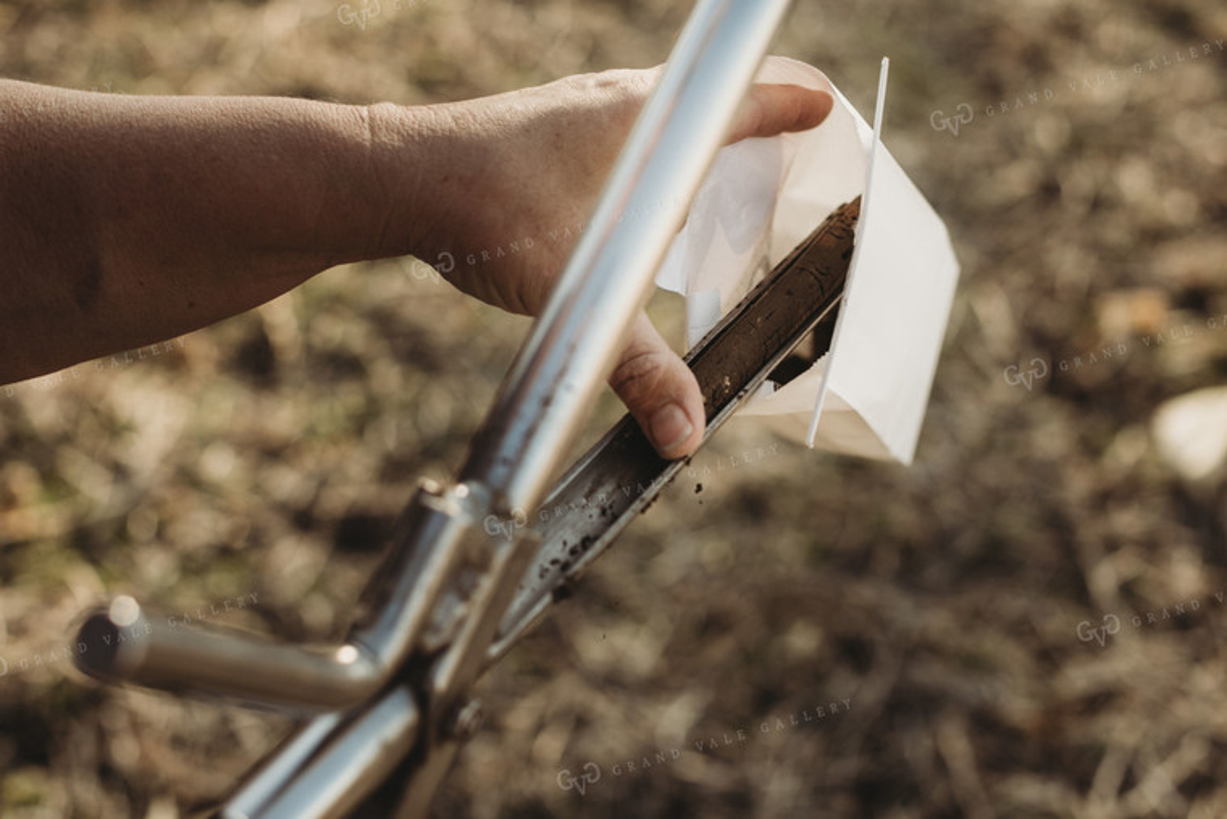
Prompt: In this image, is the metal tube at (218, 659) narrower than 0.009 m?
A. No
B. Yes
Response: A. No

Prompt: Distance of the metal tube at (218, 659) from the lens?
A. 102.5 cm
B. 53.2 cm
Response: B. 53.2 cm

